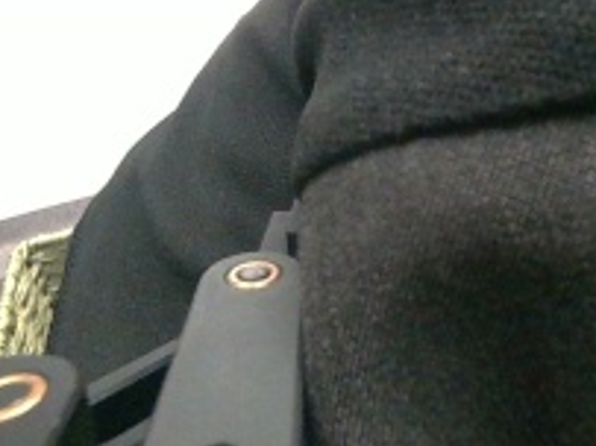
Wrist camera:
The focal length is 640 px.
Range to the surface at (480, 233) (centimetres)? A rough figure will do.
roughly 5 centimetres

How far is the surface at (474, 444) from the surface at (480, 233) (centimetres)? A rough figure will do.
roughly 2 centimetres

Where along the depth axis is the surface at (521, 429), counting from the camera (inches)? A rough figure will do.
roughly 2 inches

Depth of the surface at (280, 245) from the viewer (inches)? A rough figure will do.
roughly 4 inches

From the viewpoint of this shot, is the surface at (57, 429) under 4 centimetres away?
no

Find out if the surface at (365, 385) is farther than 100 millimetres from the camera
no

